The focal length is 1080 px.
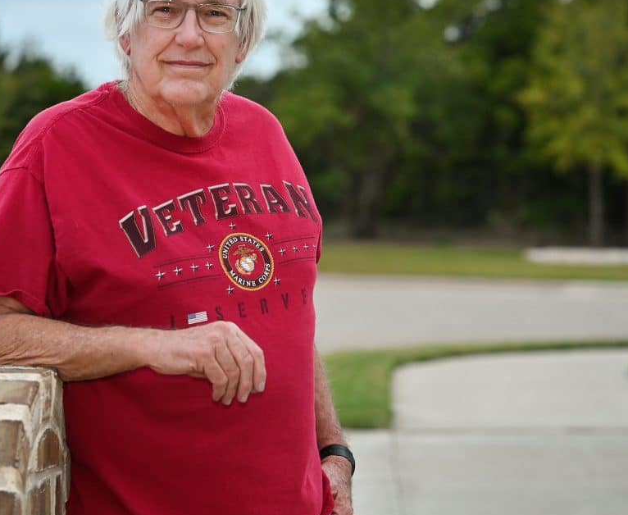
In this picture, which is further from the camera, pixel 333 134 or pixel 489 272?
pixel 333 134

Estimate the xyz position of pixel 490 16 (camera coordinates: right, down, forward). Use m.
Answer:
(7.02, -9.56, 43.12)

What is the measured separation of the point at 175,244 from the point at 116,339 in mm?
188

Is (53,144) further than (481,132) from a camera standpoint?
No

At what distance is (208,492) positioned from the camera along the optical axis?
1.78 m

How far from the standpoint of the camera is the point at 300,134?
120 feet

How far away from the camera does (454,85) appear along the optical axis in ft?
128

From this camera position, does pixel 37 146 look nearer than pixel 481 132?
Yes

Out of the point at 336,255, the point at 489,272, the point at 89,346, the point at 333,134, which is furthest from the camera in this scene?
the point at 333,134

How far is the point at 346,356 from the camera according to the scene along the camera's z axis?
31.2ft

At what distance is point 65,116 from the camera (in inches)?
70.8

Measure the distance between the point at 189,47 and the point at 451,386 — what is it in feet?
21.1

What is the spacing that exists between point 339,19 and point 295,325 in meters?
37.2

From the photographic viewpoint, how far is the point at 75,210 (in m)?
1.71

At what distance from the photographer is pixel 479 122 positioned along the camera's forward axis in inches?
1560

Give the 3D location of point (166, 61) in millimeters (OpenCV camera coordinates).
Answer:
(-258, -343, 1885)

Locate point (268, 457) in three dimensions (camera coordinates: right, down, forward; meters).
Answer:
(-0.08, 0.34, 1.85)

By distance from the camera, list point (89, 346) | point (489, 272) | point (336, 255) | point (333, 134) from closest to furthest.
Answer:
1. point (89, 346)
2. point (489, 272)
3. point (336, 255)
4. point (333, 134)

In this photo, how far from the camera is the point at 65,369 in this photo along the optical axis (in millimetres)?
1701

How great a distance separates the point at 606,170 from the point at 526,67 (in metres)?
4.69

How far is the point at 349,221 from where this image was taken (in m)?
41.8

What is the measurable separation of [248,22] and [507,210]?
40.2m

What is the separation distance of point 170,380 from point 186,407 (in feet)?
0.19
